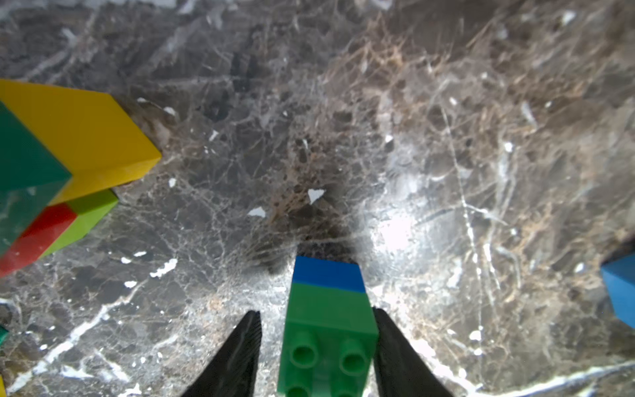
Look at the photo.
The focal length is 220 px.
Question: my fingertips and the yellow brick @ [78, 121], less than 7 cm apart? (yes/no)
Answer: No

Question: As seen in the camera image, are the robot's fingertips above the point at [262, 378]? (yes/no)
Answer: Yes

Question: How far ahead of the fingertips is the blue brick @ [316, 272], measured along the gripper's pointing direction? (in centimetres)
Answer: ~1.1 cm

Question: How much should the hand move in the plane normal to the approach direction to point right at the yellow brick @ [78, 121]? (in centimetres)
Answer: Left by 7.8 cm / up by 7.4 cm

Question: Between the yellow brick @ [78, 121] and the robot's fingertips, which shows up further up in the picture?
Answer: The yellow brick @ [78, 121]

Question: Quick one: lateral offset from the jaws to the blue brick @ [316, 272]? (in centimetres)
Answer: Right by 0.2 cm

